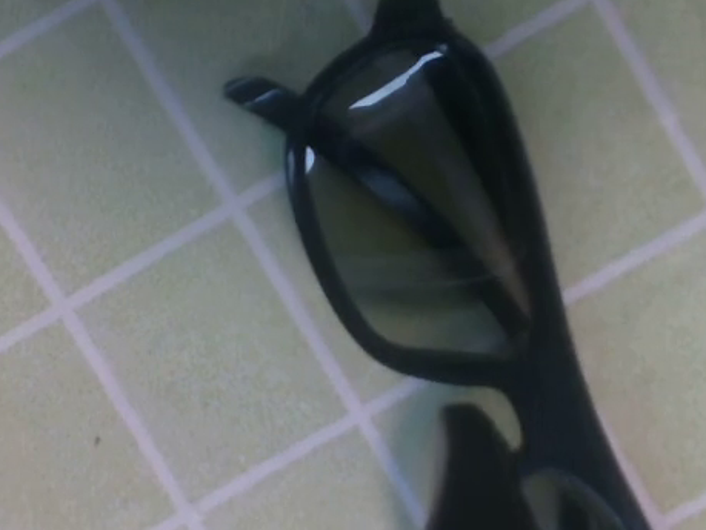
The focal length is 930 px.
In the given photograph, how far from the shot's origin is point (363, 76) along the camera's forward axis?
0.599ft

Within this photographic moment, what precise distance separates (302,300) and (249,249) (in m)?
0.01

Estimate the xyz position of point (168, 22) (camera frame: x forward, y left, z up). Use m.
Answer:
(0.183, 0.036, 0.047)

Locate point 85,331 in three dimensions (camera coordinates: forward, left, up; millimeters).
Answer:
(185, 54, -13)

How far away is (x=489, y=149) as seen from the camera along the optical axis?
18.4cm

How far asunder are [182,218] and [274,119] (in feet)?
0.09

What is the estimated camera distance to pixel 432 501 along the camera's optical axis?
0.19 meters

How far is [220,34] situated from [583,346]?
9.4 centimetres

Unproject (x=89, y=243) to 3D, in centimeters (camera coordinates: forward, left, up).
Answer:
(18.5, 5.2, 0.4)

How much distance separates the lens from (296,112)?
0.18m

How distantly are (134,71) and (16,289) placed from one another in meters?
0.05

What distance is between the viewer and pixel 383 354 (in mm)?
186

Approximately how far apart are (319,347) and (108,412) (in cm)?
4.5

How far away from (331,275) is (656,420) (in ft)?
0.23

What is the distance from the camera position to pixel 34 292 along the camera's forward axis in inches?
7.28

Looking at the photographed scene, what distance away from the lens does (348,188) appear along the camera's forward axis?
0.602 ft

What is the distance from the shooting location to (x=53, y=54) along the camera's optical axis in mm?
183

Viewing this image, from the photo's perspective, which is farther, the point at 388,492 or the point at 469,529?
the point at 388,492

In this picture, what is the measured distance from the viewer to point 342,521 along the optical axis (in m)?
0.19

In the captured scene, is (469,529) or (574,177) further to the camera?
(574,177)

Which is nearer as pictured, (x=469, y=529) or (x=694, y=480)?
(x=469, y=529)
